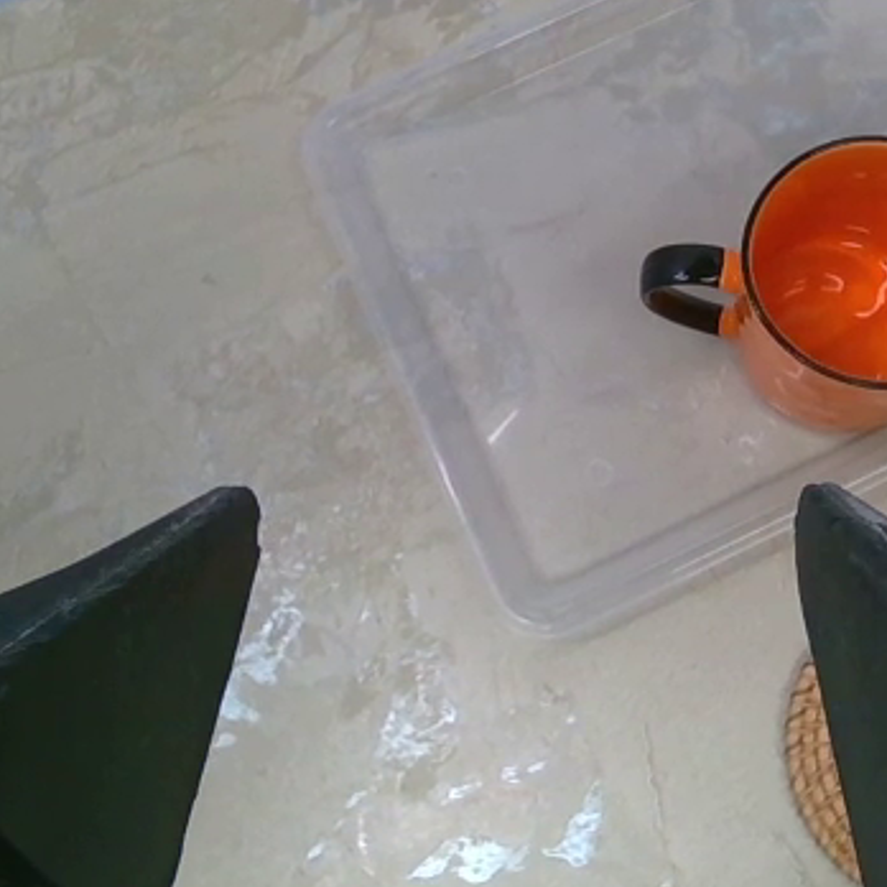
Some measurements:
**Question:** Quick one: in the image, is the red-orange cup down or up from the woven wicker coaster seen at (811,768)?
**Answer:** up

**Question:** Is the woven wicker coaster seen at (811,768) positioned left of the gripper?
**Answer:** No

**Question:** For lining up with the red-orange cup, which lateral direction is correct for the gripper?
**Answer:** right

